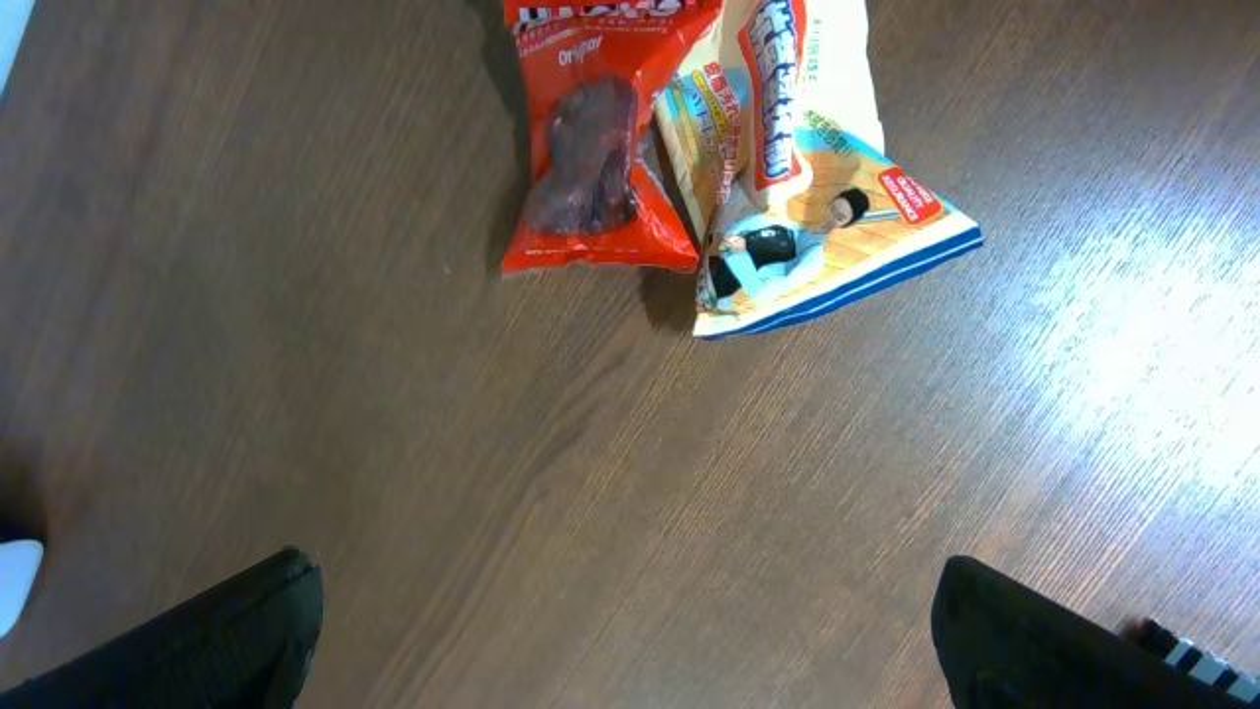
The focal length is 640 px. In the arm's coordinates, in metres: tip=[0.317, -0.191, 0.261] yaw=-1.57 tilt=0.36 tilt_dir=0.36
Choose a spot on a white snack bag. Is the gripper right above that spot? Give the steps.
White snack bag: pixel (808, 178)
Where the gripper would land: (690, 371)
Gap right in the picture ~ 0.055 m
Gap up in the picture ~ 0.098 m
Picture right, in the arm's axes = (cos(yaw), sin(yaw)) = (cos(-1.57), sin(-1.57)) = (0.001, -1.000)
Picture up, in the arm's axes = (-sin(yaw), cos(yaw)) = (1.000, 0.001)
Move = gap right * picture right + gap up * picture up = 0.055 * (0.001, -1.000) + 0.098 * (1.000, 0.001) = (0.098, -0.055) m
Target = tip + move = (0.317, -0.191) + (0.098, -0.055) = (0.415, -0.246) m
Length of the move = sqrt(0.098**2 + (-0.055)**2) = 0.112 m
Lined up (within 0.02 m)? 0.112 >= 0.02, so no
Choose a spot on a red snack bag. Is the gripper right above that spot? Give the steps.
Red snack bag: pixel (589, 136)
Where the gripper would land: (690, 371)
Gap right in the picture ~ -0.048 m
Gap up in the picture ~ 0.118 m
Picture right, in the arm's axes = (cos(yaw), sin(yaw)) = (cos(-1.57), sin(-1.57)) = (0.001, -1.000)
Picture up, in the arm's axes = (-sin(yaw), cos(yaw)) = (1.000, 0.001)
Move = gap right * picture right + gap up * picture up = -0.048 * (0.001, -1.000) + 0.118 * (1.000, 0.001) = (0.118, 0.048) m
Target = tip + move = (0.317, -0.191) + (0.118, 0.048) = (0.435, -0.143) m
Length of the move = sqrt(0.118**2 + 0.048**2) = 0.127 m
Lined up (within 0.02 m)? 0.127 >= 0.02, so no
